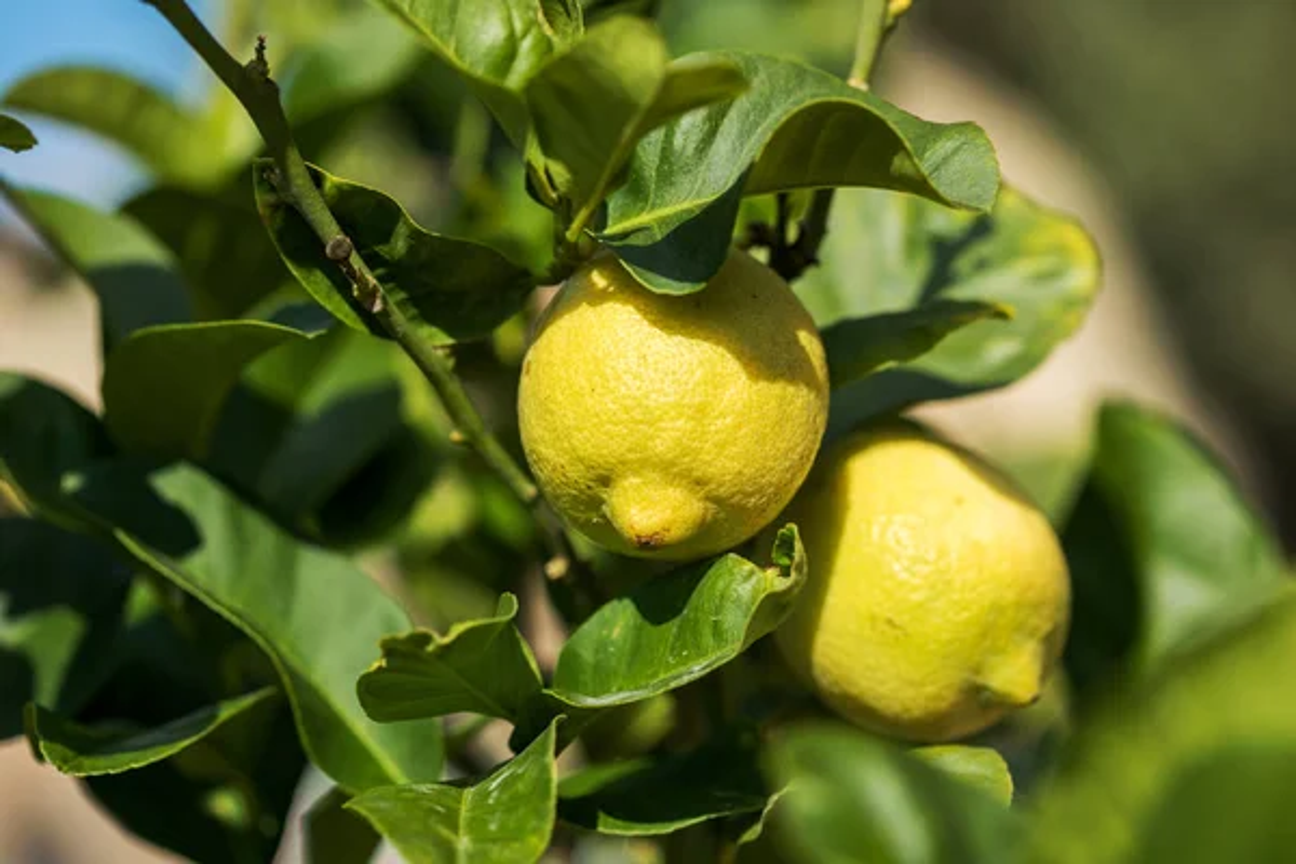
Estimate the camera's range to the shaded leaf at column 1158, row 549. Measure in millimetres. Roughly is fine. Format: JSON Answer: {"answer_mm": 625}
The lemon at column 923, row 588 is how far from the camera (millimetres)? Roughly is fine. Format: JSON Answer: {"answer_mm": 468}
How wide must the gripper open to fit around the lemon at column 923, row 588 (millimetres)? Roughly is fine. Format: JSON Answer: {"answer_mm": 62}
Kindly provide the distance between the green leaf at column 791, row 152 and the shaded leaf at column 1158, row 549. Measure in millimetres. Roughly is fine. Format: JSON Answer: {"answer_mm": 240}
